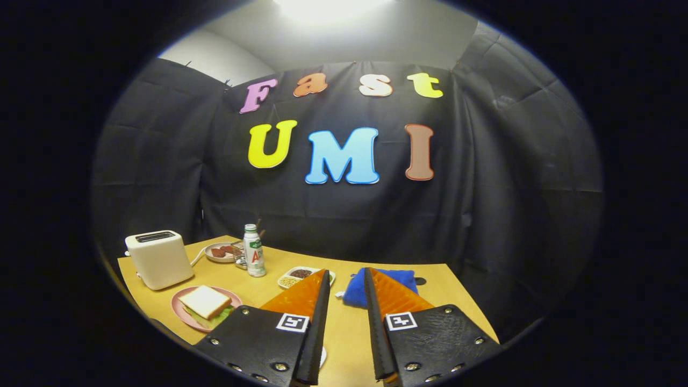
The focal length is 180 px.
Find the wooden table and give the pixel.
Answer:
[344,333]

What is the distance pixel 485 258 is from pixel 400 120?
88.2cm

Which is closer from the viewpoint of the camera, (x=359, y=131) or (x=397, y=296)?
(x=397, y=296)

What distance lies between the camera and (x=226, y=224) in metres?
0.915

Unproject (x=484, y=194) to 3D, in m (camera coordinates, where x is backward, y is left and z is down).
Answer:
(-0.655, -0.636, -0.031)

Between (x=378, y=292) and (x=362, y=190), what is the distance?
0.694 m

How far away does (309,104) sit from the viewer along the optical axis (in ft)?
2.739

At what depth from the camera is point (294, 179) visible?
83.8cm

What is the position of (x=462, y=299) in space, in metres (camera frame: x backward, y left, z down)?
(-0.335, -0.314, 0.314)

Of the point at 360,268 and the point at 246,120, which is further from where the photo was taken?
the point at 246,120

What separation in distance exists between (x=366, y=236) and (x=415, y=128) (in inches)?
25.00

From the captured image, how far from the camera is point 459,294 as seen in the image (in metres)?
0.363

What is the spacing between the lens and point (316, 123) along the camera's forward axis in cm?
82.2

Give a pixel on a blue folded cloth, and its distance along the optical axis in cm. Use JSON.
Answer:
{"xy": [357, 290], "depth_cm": 38.0}

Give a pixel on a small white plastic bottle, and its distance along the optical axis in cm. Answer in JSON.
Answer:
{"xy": [253, 251], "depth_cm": 47.2}

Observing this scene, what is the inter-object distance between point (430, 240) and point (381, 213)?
0.929 feet

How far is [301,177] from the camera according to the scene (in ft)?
2.728

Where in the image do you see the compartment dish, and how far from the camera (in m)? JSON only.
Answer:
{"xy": [297, 276], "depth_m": 0.499}

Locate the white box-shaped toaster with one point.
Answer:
(159, 258)

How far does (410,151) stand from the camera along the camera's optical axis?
74.7 centimetres

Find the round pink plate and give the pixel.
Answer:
(185,314)

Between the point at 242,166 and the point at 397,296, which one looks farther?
the point at 242,166

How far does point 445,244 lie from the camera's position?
0.727 metres
